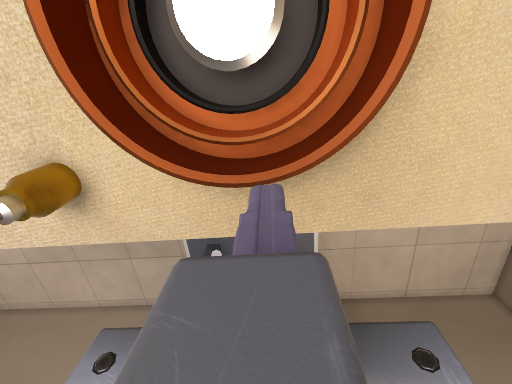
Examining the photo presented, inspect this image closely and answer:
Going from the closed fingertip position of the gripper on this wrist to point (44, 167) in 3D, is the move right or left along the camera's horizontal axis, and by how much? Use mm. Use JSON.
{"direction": "left", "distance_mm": 275}

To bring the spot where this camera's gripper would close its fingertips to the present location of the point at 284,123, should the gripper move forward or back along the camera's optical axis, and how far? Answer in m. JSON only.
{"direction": "forward", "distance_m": 0.083}

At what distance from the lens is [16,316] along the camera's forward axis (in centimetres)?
152.6

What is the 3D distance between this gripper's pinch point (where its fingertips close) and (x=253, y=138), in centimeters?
10.5

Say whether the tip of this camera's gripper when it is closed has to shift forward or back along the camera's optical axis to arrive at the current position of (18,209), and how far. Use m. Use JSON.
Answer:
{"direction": "forward", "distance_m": 0.103}

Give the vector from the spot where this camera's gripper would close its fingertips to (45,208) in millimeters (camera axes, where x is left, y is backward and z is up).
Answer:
(259, -129, -17)

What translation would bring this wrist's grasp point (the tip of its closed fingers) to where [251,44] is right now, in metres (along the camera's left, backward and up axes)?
(0.012, -0.046, 0.129)

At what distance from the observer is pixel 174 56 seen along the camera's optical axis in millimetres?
262

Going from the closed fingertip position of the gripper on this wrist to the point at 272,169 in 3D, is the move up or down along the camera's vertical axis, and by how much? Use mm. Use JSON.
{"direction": "up", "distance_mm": 25}

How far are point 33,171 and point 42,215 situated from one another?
2.13 inches

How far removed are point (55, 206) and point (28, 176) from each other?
1.71 inches

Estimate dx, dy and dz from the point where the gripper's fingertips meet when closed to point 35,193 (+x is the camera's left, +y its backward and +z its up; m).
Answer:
(0.261, -0.118, 0.001)

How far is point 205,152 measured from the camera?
30.6 cm

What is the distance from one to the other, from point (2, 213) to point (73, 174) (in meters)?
0.09

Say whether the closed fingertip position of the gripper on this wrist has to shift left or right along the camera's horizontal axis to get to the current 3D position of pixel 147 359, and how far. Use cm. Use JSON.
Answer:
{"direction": "left", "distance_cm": 2.2}

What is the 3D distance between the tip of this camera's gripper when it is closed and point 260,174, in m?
0.09

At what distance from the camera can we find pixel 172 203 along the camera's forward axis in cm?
35.1

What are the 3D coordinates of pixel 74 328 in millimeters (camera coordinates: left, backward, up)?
(1023, -1407, -769)

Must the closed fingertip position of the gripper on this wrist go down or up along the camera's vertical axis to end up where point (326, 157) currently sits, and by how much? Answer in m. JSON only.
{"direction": "up", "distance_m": 0.036}

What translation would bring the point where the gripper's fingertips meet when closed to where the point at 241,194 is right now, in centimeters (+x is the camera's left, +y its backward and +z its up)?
(2.7, -17.2, -0.1)
